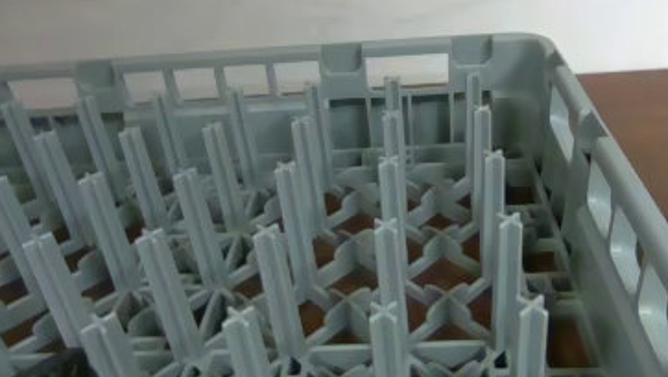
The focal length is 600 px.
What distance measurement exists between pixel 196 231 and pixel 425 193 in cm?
15.6

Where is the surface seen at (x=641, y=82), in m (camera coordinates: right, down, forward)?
(0.308, -0.106, 0.568)

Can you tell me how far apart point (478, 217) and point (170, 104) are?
250 millimetres

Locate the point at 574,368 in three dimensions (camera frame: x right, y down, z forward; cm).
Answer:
(11.7, 8.7, 28.3)

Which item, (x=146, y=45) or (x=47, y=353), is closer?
(x=47, y=353)

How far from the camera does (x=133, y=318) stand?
0.34 m

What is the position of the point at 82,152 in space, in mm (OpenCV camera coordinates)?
(-197, -29, 492)

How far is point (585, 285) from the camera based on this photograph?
0.30 meters

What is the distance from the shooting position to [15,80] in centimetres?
48.4

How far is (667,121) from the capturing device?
49.8 centimetres

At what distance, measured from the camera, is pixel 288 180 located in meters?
0.32

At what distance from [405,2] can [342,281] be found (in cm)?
32.6

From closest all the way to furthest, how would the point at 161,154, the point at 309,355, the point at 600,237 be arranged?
the point at 600,237 → the point at 309,355 → the point at 161,154

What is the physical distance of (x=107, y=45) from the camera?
0.63m

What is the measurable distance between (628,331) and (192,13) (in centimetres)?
50.3

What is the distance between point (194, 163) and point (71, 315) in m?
0.21

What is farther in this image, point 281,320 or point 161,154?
point 161,154

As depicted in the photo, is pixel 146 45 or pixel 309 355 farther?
pixel 146 45

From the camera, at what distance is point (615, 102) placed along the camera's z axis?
536 millimetres

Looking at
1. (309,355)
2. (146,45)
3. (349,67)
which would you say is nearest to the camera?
(309,355)

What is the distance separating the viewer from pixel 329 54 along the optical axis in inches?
17.75

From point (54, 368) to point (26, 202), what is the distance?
1.409ft

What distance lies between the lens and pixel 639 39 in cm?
57.4
